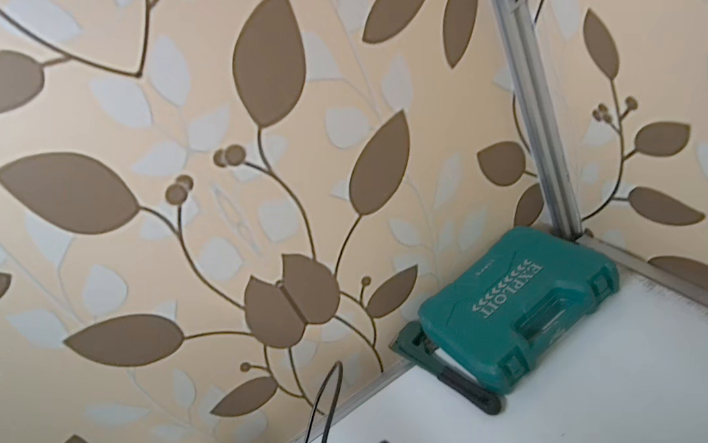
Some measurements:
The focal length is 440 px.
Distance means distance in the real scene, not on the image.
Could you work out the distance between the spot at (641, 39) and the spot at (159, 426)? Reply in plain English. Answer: A string stretched from the spot at (641, 39) to the spot at (159, 426) would measure 81.1 centimeters.
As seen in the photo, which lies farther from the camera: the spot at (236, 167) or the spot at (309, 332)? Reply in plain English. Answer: Between the spot at (236, 167) and the spot at (309, 332), the greater distance from the camera belongs to the spot at (309, 332).
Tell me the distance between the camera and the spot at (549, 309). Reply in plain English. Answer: In camera coordinates, the spot at (549, 309) has a depth of 62.5 centimeters.
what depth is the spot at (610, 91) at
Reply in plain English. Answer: From where the picture was taken, the spot at (610, 91) is about 59.4 centimeters away.
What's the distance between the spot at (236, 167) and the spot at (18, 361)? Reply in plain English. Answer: The spot at (236, 167) and the spot at (18, 361) sit about 38.7 centimeters from each other.
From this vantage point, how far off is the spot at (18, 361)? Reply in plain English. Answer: The distance between the camera and the spot at (18, 361) comes out to 57.3 centimeters.
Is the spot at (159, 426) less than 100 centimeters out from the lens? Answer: yes
